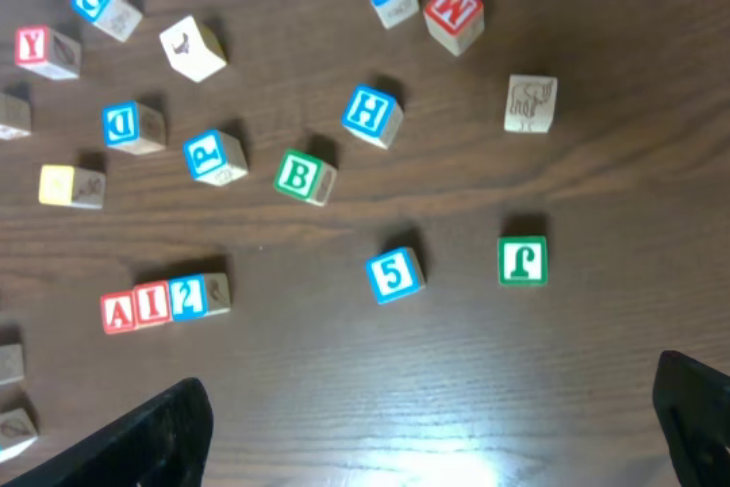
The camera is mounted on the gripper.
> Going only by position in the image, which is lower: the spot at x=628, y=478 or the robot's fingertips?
the spot at x=628, y=478
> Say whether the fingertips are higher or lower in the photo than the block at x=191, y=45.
lower
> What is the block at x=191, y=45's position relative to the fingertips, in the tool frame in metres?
left: 0.170 m / up: 0.069 m / forward: 0.284 m
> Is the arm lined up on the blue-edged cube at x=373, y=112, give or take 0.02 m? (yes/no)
no
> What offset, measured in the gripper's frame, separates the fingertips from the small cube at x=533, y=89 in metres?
right: 0.074 m / up: 0.043 m / forward: 0.225 m
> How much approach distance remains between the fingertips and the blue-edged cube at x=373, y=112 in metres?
0.236 m
